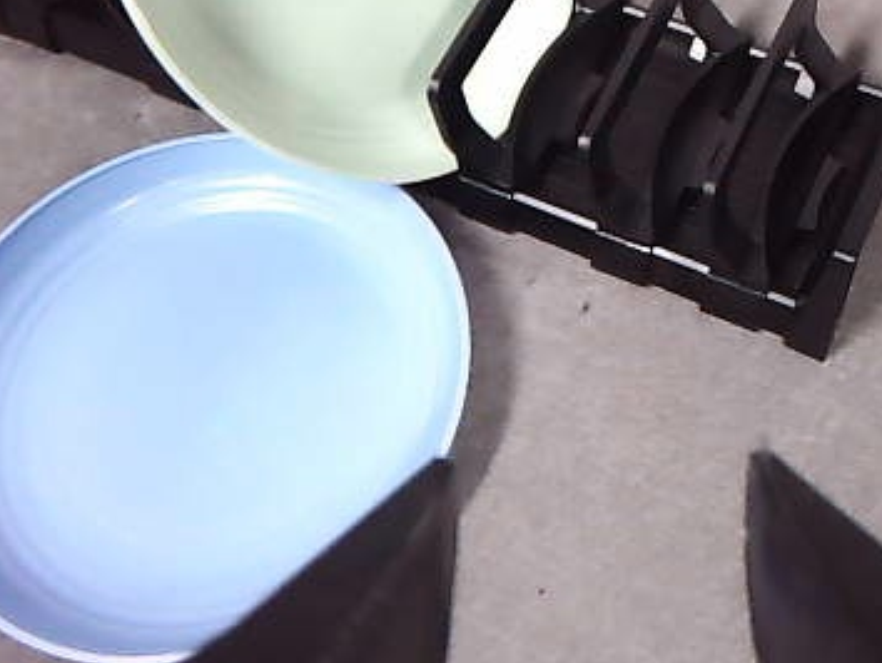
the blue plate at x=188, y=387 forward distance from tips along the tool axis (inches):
10.4
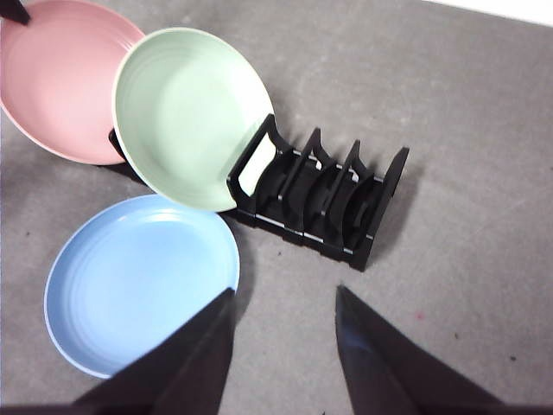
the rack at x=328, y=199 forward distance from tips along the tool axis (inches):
10.0
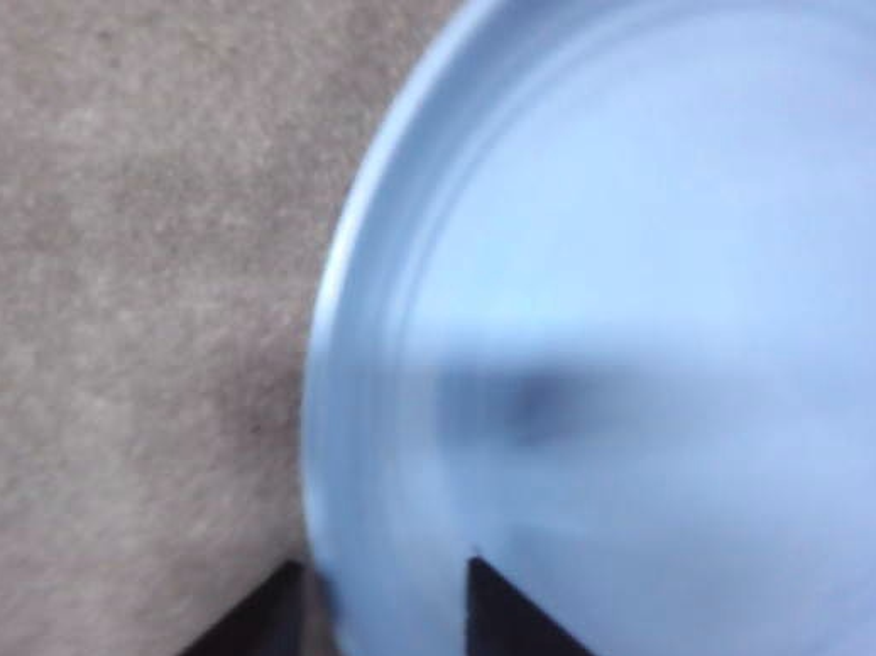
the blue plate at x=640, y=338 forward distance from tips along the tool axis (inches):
1.6
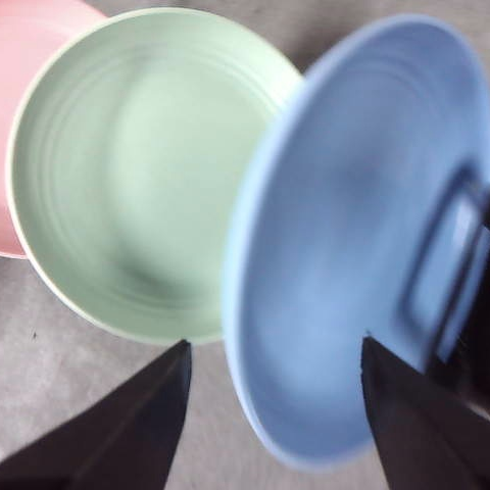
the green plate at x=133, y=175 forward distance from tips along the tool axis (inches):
7.4
